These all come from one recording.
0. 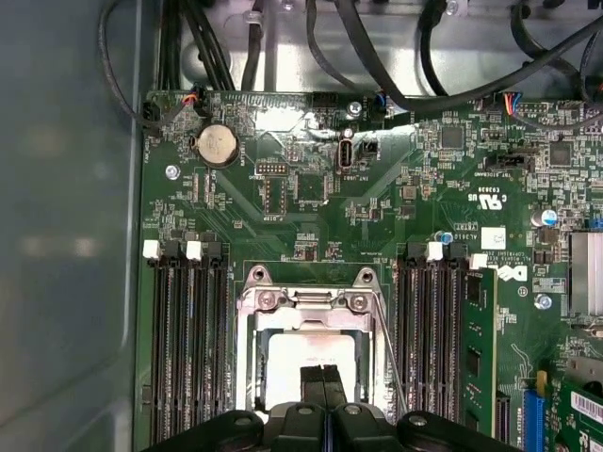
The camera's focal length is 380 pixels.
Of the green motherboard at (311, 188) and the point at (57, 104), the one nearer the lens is the point at (57, 104).
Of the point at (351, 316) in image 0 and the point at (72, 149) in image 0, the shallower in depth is the point at (72, 149) in image 0.
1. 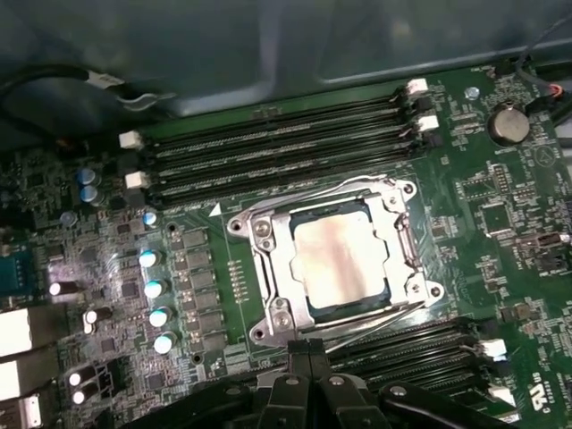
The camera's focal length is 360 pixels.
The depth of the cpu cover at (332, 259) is 176mm.
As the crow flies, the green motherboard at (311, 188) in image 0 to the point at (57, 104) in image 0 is 114mm.
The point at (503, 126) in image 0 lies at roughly 197mm from the camera.
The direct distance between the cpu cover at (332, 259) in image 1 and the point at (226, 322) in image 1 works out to 61mm.
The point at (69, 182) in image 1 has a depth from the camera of 180mm.
